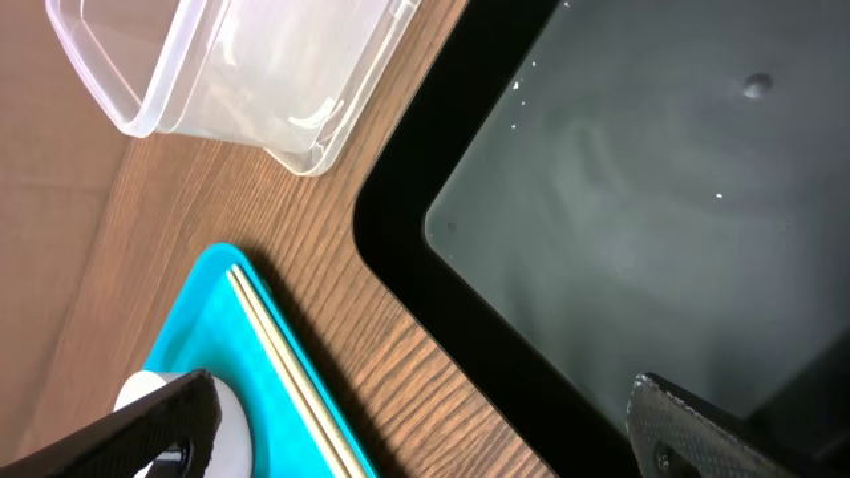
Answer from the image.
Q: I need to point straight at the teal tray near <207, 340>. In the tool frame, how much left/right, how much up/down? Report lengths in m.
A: It's 0.167m left and 0.140m down.
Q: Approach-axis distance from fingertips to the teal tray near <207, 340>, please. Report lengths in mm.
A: 197mm forward.
